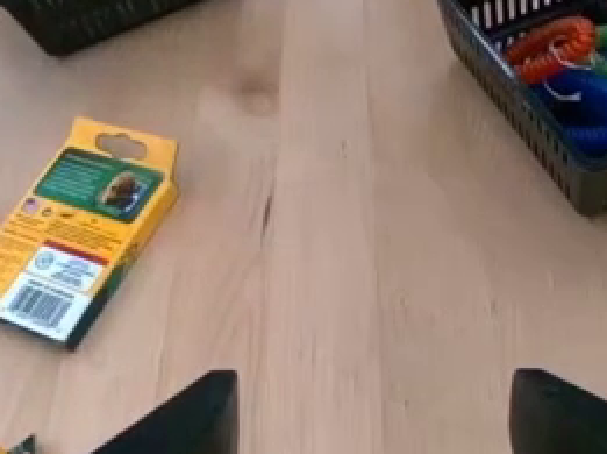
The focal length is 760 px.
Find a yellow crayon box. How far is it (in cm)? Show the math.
Pixel: (45, 275)
Edges: (10, 323), (145, 133)
Apparent size = √((145 − 10)² + (323 − 133)²) = 233 px
Real size ≈ 11.4 cm
Depth = focal length × real size ÷ apparent size = 760 × 11.4 ÷ 233 = 37.2 cm
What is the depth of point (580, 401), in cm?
9.1
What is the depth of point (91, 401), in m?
0.319
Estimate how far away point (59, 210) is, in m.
0.369
